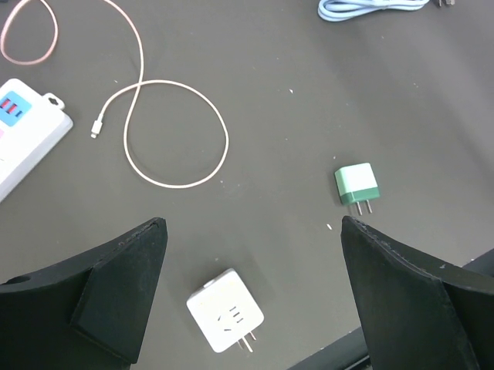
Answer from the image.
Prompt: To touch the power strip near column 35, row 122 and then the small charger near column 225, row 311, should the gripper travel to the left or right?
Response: right

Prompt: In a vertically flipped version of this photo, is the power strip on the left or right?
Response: left

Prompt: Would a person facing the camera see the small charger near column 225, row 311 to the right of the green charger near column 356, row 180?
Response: yes

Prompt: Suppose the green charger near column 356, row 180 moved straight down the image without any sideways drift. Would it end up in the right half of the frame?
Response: yes

